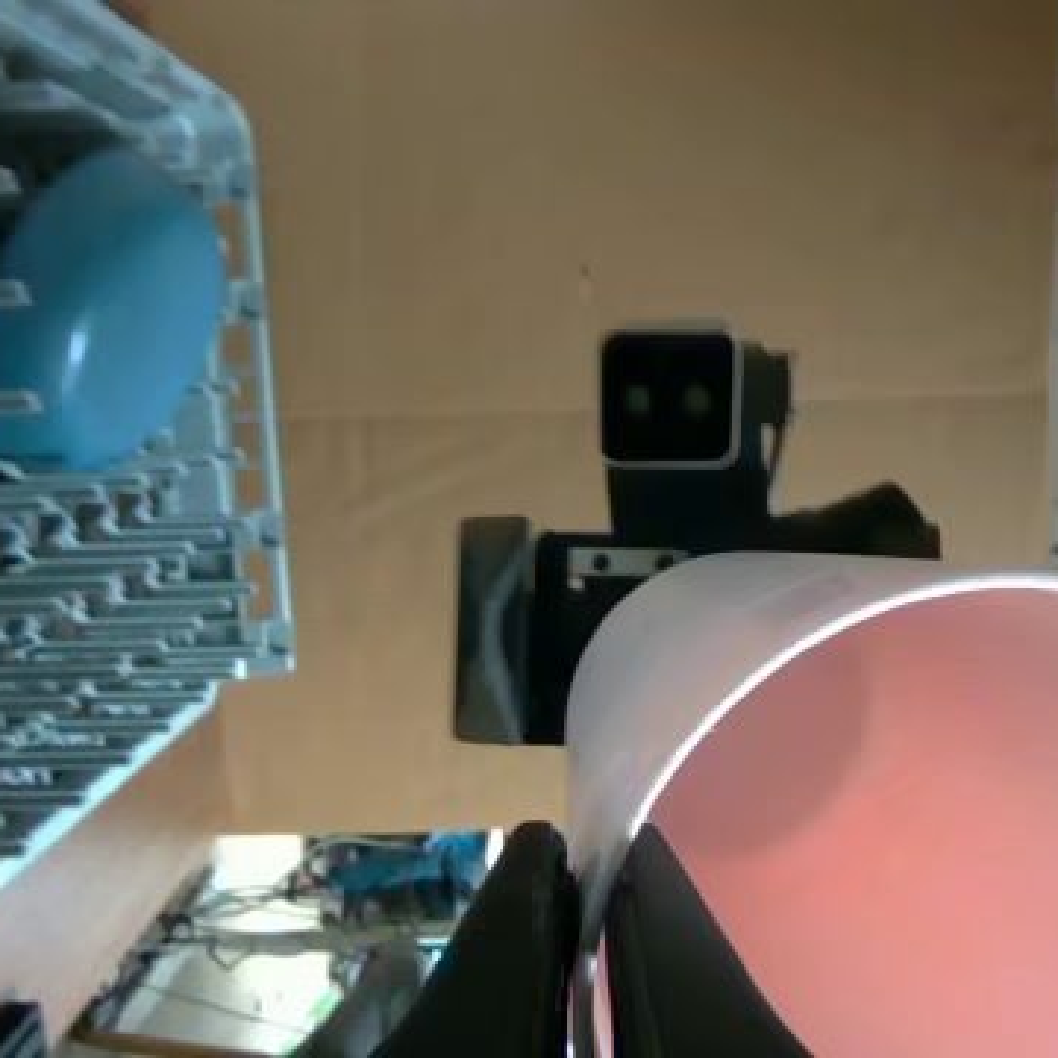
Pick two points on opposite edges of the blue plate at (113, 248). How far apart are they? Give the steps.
True size: about 18.2 cm
Edges: (36, 465), (163, 170)
Size in pixels = sqrt((163 - 36)^2 + (465 - 170)^2) = 321 px
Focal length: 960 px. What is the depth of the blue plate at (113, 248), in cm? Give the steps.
Depth = focal length * true size / size in pixels = 960 * 18.2 / 321 = 54.4 cm
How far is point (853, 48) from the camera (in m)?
0.785
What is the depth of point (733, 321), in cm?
83.1
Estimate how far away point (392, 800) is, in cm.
92.4
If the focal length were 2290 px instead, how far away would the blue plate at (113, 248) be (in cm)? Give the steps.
Depth = focal length * true size / size in pixels = 2290 * 18.2 / 321 = 129.8 cm
